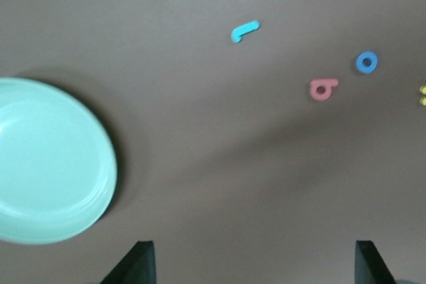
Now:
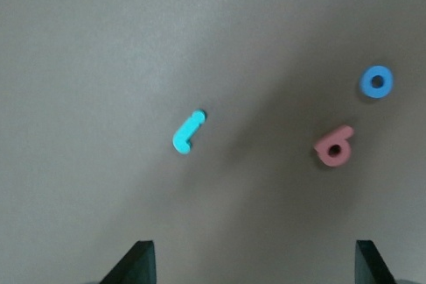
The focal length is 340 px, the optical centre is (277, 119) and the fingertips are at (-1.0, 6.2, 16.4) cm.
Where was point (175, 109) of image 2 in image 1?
[243, 13]
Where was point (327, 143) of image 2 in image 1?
[319, 83]
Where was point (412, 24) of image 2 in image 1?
[404, 40]
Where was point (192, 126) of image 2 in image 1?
[248, 28]
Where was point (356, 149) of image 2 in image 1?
[334, 96]
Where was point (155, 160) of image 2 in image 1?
[215, 37]
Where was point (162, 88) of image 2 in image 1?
out of view
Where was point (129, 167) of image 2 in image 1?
[198, 33]
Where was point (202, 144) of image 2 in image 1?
[247, 42]
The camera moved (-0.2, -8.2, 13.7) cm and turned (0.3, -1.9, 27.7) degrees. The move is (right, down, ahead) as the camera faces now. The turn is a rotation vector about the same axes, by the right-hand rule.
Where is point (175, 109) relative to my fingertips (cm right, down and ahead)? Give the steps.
In image 1: (243, 13)
Lens distortion: small
Without the rotation = (243, 13) rotated by (-0.3, 1.9, -27.7) degrees = (209, 41)
Parallax in y = 41 - 109 = -68 px
Pixels from centre = 41 - 119 = -78 px
Depth = (focal length * move down - pixels from centre * move ahead) / parallax = (340 * (-8.2) - (-78) * 13.7) / (-68) = (-2788 - (-1068.6)) / (-68) = -1719.4 / (-68) = 25.3 cm
Right of the camera = (x - centre x) * depth / focal length = (175 - 277) * 25.3 / 340 = -7.6 cm
Down from the camera = (y - centre y) * depth / focal length = (109 - 119) * 25.3 / 340 = -0.7 cm
From the fingertips = (right, down, depth) - fingertips = (-7.6, -0.7, 25.3) - (-1.0, 6.2, 16.4) = (-6.6, -6.9, 8.9) cm
If I closed now, would that point be between the fingertips? no
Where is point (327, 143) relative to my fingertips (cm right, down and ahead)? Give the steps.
In image 1: (319, 83)
Lens distortion: small
Without the rotation = (319, 83) rotated by (-0.3, 1.9, -27.7) degrees = (309, 66)
Parallax in y = 66 - 143 = -77 px
Pixels from centre = 66 - 119 = -53 px
Depth = (focal length * move down - pixels from centre * move ahead) / parallax = (340 * (-8.2) - (-53) * 13.7) / (-77) = (-2788 - (-726.1)) / (-77) = -2061.9 / (-77) = 26.8 cm
Right of the camera = (x - centre x) * depth / focal length = (327 - 277) * 26.8 / 340 = 3.9 cm
Down from the camera = (y - centre y) * depth / focal length = (143 - 119) * 26.8 / 340 = 1.9 cm
From the fingertips = (right, down, depth) - fingertips = (3.9, 1.9, 26.8) - (-1.0, 6.2, 16.4) = (4.9, -4.3, 10.4) cm
If I closed now, would that point be between the fingertips? no
